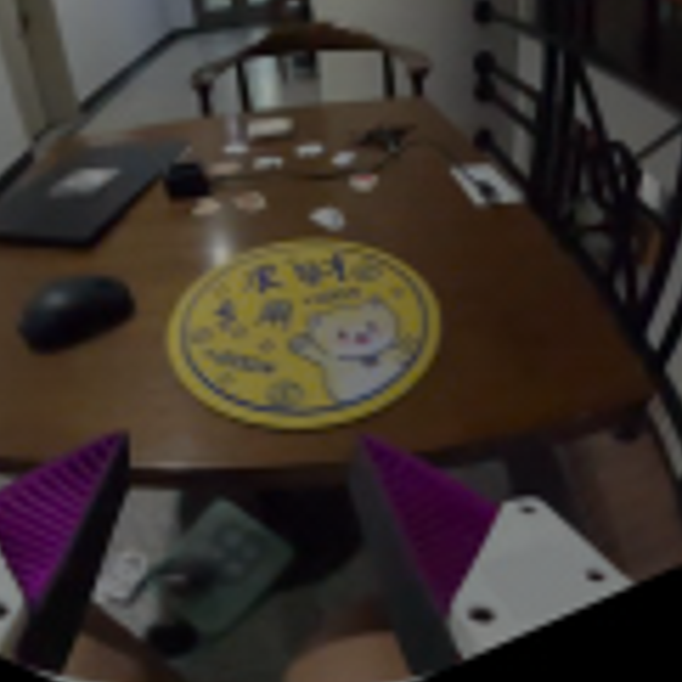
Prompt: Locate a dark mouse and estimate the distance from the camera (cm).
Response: 76,312, 37.7 cm

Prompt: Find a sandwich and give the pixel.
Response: I don't see the sandwich anywhere in the frame.

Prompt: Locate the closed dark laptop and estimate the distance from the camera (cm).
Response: 70,200, 56.5 cm

